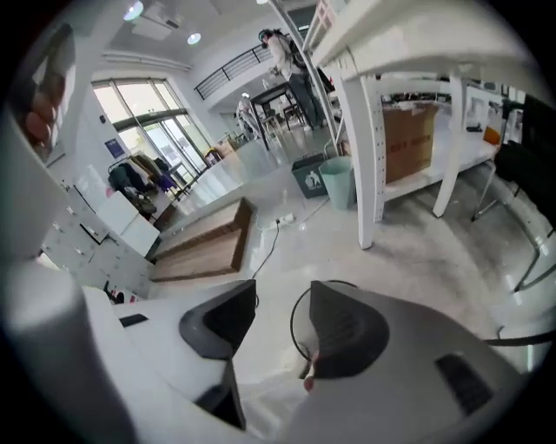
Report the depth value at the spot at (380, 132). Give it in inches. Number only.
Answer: 14.8
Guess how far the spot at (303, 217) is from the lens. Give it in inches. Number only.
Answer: 39.8
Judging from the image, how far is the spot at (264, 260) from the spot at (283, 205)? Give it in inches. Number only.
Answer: 22.3
